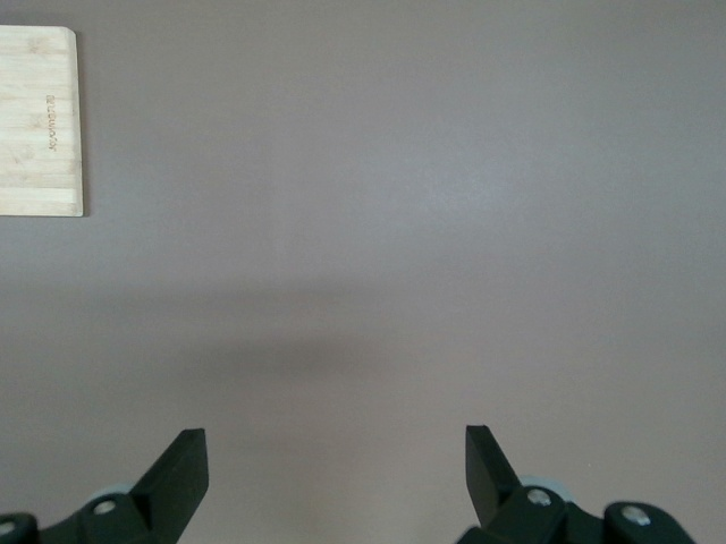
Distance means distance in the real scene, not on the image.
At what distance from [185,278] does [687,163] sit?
683mm

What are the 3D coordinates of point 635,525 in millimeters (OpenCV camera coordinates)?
(57, 53, 92)

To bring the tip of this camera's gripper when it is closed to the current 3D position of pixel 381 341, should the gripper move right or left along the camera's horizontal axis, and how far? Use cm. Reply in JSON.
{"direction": "right", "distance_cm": 3.2}

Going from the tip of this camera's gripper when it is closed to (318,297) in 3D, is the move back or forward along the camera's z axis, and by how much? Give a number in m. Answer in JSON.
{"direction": "forward", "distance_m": 0.432}

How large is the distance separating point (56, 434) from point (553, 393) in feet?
2.320

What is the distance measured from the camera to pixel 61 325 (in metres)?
0.610

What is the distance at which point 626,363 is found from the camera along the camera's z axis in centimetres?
59.4

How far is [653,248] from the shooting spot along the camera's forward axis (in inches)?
22.74

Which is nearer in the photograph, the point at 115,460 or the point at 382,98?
the point at 382,98

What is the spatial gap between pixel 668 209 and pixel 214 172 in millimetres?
602

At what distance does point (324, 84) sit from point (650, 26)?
41.9 cm

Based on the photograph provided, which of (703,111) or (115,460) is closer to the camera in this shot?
(703,111)

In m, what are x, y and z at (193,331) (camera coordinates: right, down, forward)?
(-0.239, 0.080, 0.606)

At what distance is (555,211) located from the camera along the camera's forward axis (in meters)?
0.576

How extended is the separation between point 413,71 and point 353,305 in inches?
12.40

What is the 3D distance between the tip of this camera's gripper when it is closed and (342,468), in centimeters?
50.5

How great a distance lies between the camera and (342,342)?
602 mm

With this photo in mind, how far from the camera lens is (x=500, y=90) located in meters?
0.563

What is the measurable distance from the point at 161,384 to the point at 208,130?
1.170 feet

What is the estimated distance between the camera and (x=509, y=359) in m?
0.598

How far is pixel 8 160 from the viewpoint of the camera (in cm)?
57.6

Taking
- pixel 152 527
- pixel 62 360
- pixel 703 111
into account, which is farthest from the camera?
pixel 62 360

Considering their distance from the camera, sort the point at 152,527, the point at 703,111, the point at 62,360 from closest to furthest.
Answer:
the point at 152,527 → the point at 703,111 → the point at 62,360

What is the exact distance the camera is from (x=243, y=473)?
0.624 m

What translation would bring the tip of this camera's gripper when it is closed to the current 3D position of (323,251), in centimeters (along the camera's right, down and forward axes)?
(-4.5, -9.0, 42.6)

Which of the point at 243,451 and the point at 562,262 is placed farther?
the point at 243,451

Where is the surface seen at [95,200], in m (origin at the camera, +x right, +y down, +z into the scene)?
(-0.367, -0.100, 0.591)
